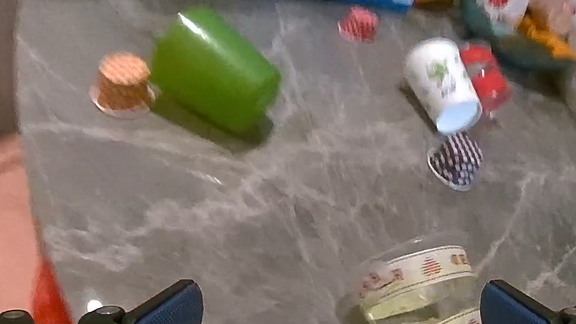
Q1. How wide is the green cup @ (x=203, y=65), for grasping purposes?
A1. 6.5 cm

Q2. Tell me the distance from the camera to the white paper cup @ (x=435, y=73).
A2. 41.1 cm

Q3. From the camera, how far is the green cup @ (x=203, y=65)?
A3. 27.6 cm

